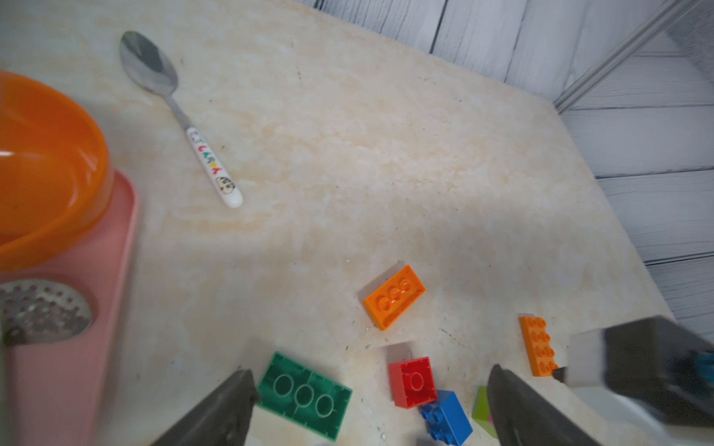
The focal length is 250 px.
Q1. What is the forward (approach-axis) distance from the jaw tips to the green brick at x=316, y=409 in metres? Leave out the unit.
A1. 0.043

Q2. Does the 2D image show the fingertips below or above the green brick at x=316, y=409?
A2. above

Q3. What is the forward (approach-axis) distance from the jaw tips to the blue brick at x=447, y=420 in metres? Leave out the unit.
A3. 0.052

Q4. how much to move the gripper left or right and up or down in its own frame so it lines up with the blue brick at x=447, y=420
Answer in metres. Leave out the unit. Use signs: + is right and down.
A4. [0.064, 0.122]

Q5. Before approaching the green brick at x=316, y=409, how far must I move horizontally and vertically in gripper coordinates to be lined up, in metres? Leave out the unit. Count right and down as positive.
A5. [-0.035, 0.093]

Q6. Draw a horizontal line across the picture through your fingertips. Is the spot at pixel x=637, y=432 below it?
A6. yes

